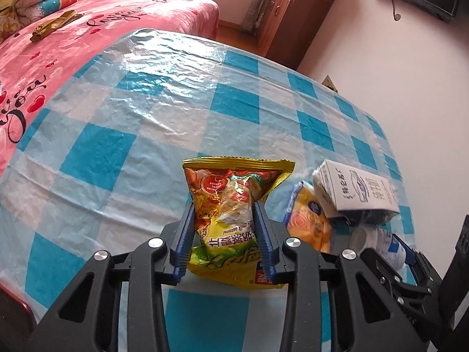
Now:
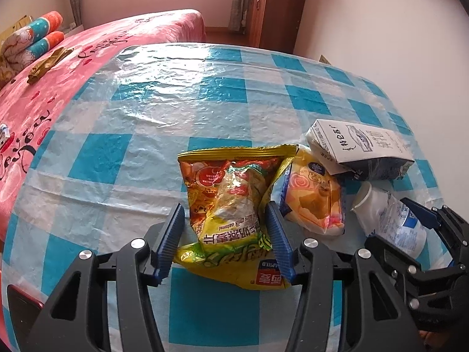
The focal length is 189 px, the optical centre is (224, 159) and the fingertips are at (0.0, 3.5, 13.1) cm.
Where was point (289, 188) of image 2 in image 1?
[289, 227]
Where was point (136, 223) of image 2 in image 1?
[134, 240]
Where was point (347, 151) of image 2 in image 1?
[347, 200]
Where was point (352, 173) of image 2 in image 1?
[345, 219]
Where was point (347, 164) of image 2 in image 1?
[343, 212]
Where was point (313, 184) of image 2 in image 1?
[309, 225]
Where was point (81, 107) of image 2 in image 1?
[82, 88]
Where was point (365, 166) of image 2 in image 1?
[358, 213]
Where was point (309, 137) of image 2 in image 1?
[316, 178]
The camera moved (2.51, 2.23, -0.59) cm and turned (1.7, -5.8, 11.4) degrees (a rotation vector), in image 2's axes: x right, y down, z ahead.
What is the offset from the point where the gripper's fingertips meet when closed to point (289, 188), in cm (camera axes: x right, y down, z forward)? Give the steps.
Same point in image 1: (289, 227)
Lens distortion: too large to triangulate
Estimated depth ≈ 13.2 cm
Right of the camera ≈ 4.8 cm
Down from the camera ≈ 2.2 cm
Offset = (right, down, depth) − fingertips = (4.8, 2.2, 13.2) − (0.0, 3.5, 13.1) = (4.8, -1.3, 0.1) cm
Would closing now pinch that exact spot? maybe
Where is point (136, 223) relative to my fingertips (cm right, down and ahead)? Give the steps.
Same point in image 1: (134, 240)
Lens distortion: large, but it mostly cancels out here
Without the rotation = (134, 240) rotated by (-1.7, 5.8, -11.4) degrees = (173, 258)
Disparity in x = 173 − 136 = 37 px
Pixels from centre = 173 − 224 = -51 px
Depth = (focal length × move right − pixels from centre × move ahead) / disparity = (189 × 2.51 − (-51) × (-0.59)) / 37 = (474.39 − 30.09) / 37 = 444.3 / 37 = 12.0 cm
Right of the camera ≈ -6.4 cm
Down from the camera ≈ 4.6 cm
Offset = (right, down, depth) − fingertips = (-6.4, 4.6, 12.0) − (0.0, 3.5, 13.1) = (-6.4, 1.1, -1.1) cm
Would closing now pinch that exact spot? no
